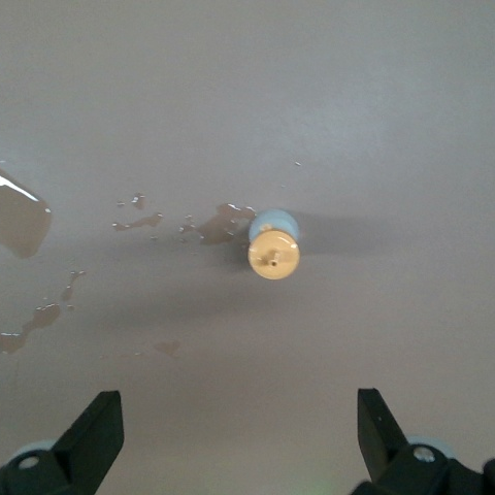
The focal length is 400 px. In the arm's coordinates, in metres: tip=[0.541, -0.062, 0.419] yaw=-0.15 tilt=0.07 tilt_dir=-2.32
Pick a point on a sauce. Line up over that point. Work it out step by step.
Sauce: pixel (273, 248)
Going straight down, the gripper lands at: (264, 261)
Error right in the picture ≈ 0.010 m
Error up in the picture ≈ 0.015 m
Picture right, in the arm's axes = (cos(yaw), sin(yaw)) = (cos(-0.15), sin(-0.15)) = (0.989, -0.149)
Picture up, in the arm's axes = (-sin(yaw), cos(yaw)) = (0.149, 0.989)
Move = error right × picture right + error up × picture up = 0.010 × (0.989, -0.149) + 0.015 × (0.149, 0.989) = (0.012, 0.013) m
Goal = tip + move = (0.541, -0.062) + (0.012, 0.013) = (0.553, -0.049) m
Distance to move = √(0.012² + 0.013²) = 0.018 m
Lined up before the move (within 0.02 m)? 0.018 < 0.02, so yes
